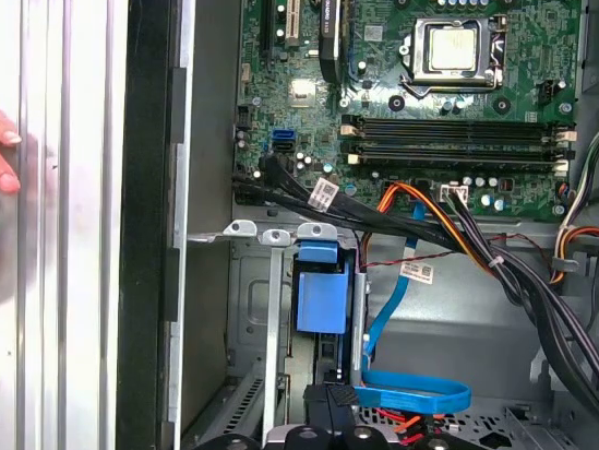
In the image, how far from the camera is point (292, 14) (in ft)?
1.049

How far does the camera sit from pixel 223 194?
315mm

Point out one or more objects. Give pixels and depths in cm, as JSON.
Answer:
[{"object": "disk", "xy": [316, 292], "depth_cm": 19.0}]

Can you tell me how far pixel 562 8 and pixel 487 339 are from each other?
0.817 feet

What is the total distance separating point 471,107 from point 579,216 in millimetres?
112

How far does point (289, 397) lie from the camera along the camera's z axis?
196mm

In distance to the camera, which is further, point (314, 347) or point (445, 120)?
point (445, 120)

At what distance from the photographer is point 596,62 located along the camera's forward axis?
304mm

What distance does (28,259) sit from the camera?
380mm

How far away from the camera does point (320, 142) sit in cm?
32.9

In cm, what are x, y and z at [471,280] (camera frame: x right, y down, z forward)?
(13.5, 4.3, 33.5)

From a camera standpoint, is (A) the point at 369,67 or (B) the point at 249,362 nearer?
(A) the point at 369,67

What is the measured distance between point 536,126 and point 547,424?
0.219 metres

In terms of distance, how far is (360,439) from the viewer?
4.38 inches

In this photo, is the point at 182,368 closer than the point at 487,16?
Yes

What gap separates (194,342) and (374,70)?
9.09 inches

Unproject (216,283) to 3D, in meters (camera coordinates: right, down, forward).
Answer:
(-0.060, 0.043, 0.315)

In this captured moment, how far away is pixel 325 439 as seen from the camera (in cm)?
11.1
